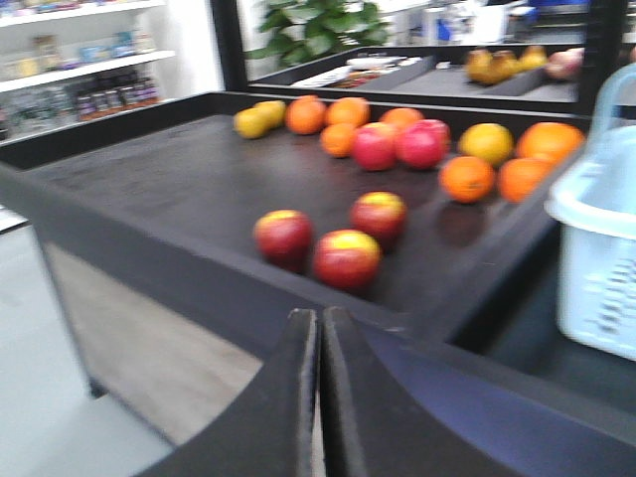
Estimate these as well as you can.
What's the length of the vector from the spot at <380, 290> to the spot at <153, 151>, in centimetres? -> roughly 87.2cm
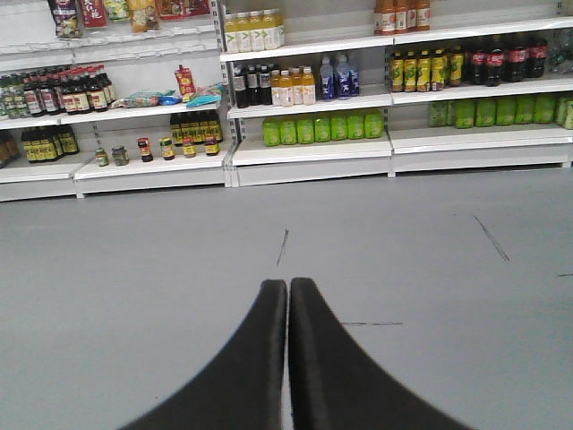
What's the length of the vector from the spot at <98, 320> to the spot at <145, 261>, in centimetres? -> roughly 38.0cm
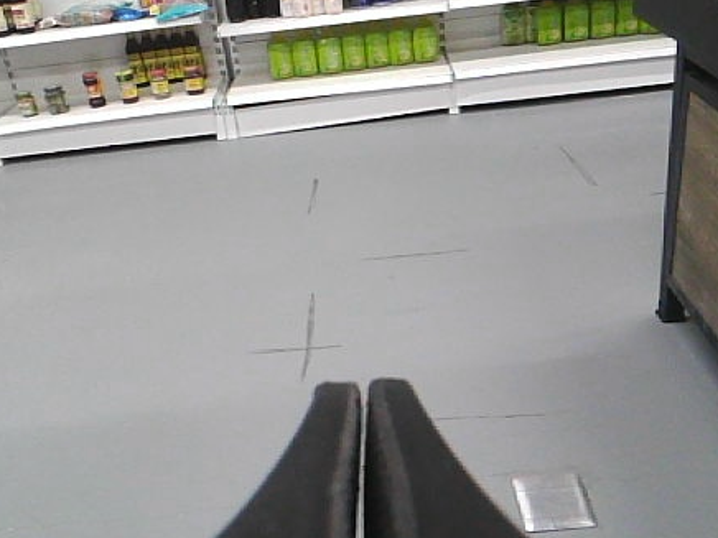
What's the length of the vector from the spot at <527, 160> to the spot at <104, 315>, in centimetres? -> roughly 143.5cm
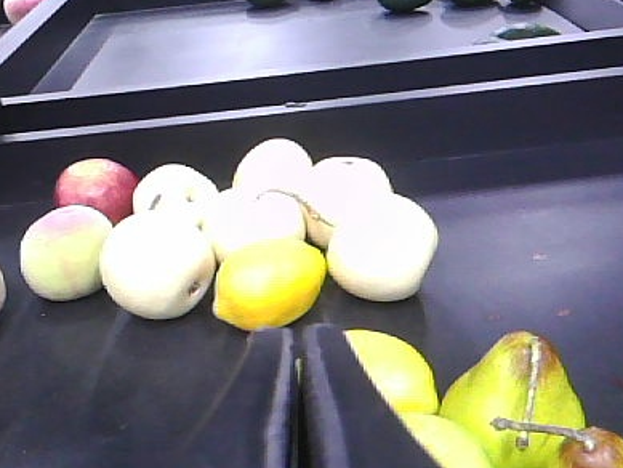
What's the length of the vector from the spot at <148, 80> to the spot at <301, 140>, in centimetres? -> roughly 42.4cm
